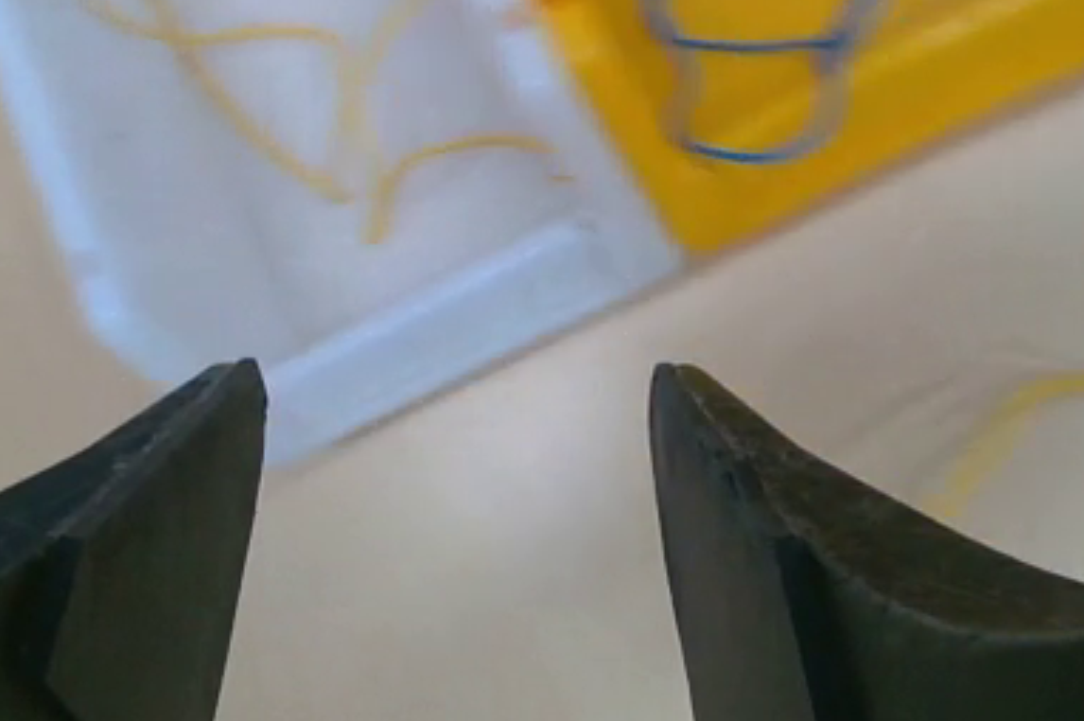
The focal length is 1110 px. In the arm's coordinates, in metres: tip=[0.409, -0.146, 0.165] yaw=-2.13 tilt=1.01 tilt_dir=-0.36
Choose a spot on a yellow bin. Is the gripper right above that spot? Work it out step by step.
Yellow bin: at (960, 38)
Where the gripper would land: (648, 372)
Error right in the image ~ 0.075 m
Error up in the image ~ 0.068 m
Image right, in the arm's axes = (cos(yaw), sin(yaw)) = (cos(-2.13), sin(-2.13)) = (-0.531, -0.848)
Image up, in the arm's axes = (-sin(yaw), cos(yaw)) = (0.848, -0.531)
Move = error right * image right + error up * image up = 0.075 * (-0.531, -0.848) + 0.068 * (0.848, -0.531) = (0.018, -0.100) m
Goal = tip + move = (0.409, -0.146) + (0.018, -0.100) = (0.427, -0.246) m
Length of the move = sqrt(0.018**2 + (-0.100)**2) = 0.102 m
Lined up (within 0.02 m)? 0.102 >= 0.02, so no
